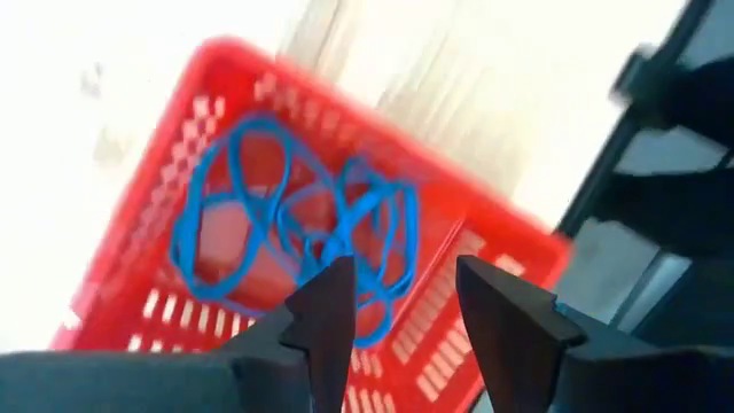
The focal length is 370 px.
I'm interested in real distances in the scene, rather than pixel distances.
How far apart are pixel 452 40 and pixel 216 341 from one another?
0.161 metres

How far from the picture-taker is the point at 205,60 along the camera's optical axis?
0.086 m

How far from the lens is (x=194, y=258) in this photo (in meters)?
0.154

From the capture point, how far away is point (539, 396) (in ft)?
0.208

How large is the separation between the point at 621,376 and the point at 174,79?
152 mm

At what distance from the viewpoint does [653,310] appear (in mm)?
1490

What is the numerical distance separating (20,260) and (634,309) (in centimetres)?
186.9

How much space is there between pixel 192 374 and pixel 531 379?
57 millimetres

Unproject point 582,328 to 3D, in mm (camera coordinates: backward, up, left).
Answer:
(-63, -20, -36)

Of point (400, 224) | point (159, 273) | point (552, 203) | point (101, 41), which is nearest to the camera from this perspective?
point (101, 41)

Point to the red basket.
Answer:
(173, 195)

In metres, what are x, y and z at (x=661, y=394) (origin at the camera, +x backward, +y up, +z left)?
(-0.040, -0.020, -0.031)

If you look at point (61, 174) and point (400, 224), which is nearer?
point (61, 174)

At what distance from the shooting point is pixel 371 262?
18.2 centimetres

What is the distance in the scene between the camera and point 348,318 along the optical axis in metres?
0.091

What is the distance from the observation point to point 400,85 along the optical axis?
0.162m

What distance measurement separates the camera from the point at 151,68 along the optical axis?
0.131 metres

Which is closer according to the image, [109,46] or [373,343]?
[109,46]
